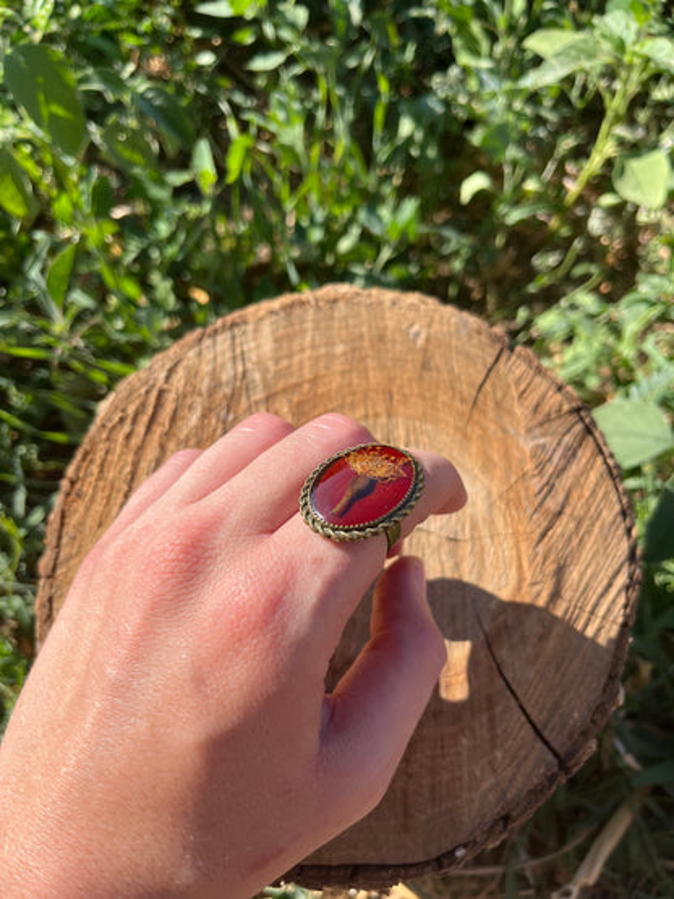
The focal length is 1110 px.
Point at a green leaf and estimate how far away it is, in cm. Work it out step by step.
Pixel: (567, 62)
Opposite edges: (520, 86), (601, 44)
Apparent size = √((601 - 520)² + (86 - 44)²) = 91 px
True size ≈ 6.4 cm
Depth = focal length × true size / apparent size = 1110 × 6.4 / 91 = 78.1 cm
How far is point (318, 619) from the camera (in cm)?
53.9
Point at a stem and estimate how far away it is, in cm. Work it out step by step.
Pixel: (606, 130)
Opposite edges: (567, 208), (640, 62)
Apparent size = √((640 - 567)² + (208 - 62)²) = 163 px
True size ≈ 12.7 cm
Depth = focal length × true size / apparent size = 1110 × 12.7 / 163 = 86.5 cm
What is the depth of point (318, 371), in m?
0.70
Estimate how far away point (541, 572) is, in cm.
65.1
